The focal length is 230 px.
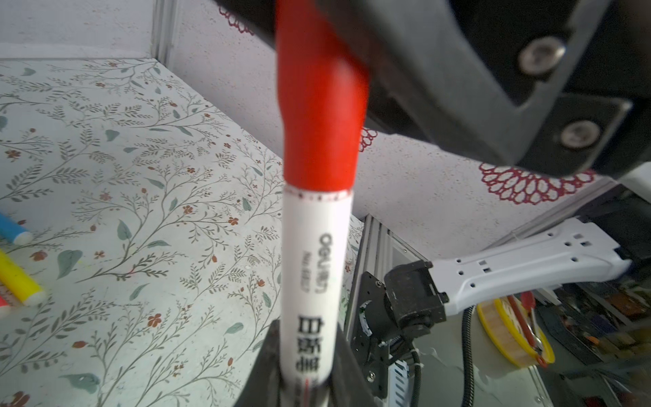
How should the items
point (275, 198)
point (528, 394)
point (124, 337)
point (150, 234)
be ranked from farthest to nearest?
point (528, 394) > point (275, 198) > point (150, 234) > point (124, 337)

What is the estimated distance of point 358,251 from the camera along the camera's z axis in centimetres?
54.5

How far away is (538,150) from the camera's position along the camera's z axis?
0.065 m

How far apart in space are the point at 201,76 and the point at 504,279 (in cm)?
79.5

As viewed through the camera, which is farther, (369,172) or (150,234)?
(369,172)

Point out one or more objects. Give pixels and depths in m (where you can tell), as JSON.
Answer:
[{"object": "white pen", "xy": [317, 253], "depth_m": 0.054}, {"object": "red cap", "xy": [317, 89]}]

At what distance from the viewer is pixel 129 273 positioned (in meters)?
0.282

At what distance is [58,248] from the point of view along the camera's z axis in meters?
0.262

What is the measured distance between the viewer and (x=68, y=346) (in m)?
0.220

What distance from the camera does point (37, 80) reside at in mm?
386

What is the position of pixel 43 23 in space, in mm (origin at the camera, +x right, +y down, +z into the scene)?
(-493, -313, 425)

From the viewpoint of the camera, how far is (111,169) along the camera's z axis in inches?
13.97

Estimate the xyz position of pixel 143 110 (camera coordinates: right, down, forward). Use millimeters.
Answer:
(-335, -176, 470)

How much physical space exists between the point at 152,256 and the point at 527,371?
2.981 feet

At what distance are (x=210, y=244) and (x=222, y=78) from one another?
1.588ft

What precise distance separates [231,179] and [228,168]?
0.103 feet

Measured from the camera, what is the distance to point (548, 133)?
6.2cm

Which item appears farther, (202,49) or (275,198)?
(202,49)
